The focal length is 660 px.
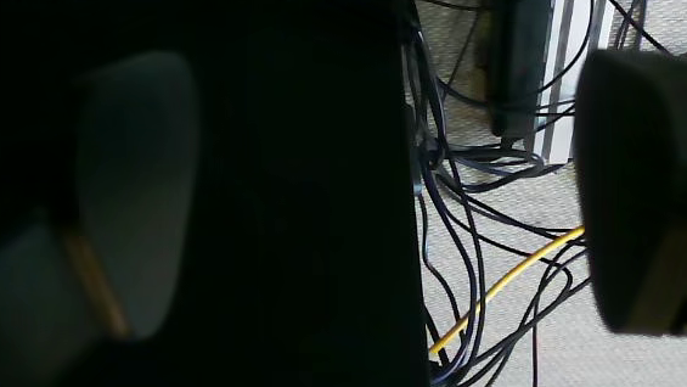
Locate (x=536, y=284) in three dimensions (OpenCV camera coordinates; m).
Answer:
(0.266, 0.123, 0.897)

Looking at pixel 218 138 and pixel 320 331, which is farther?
pixel 218 138

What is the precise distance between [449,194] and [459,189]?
0.042 feet

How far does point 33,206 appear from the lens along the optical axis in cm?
7.8

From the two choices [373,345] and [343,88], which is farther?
[343,88]

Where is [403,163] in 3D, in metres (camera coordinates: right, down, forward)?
(0.039, -0.020, 0.426)

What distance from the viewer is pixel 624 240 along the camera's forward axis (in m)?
0.085

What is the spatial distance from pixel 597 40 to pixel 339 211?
0.379 metres

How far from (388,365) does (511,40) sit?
1.310 feet

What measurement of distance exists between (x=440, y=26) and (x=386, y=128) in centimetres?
24.7

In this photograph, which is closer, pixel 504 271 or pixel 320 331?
pixel 320 331

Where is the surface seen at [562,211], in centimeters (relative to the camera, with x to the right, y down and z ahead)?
(27.0, 2.1, 79.6)

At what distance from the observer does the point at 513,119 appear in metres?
0.665

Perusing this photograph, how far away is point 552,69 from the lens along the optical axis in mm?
630

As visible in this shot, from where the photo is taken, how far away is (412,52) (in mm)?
631

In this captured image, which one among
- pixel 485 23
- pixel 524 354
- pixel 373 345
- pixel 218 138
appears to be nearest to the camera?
pixel 373 345

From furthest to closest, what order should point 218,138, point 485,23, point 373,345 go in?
point 485,23, point 218,138, point 373,345

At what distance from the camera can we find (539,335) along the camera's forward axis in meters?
1.003

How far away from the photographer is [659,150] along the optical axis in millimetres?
74

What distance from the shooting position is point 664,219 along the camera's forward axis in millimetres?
73

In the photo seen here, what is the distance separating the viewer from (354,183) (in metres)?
0.411

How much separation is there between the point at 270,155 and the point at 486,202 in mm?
427

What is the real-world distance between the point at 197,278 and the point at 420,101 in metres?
0.369
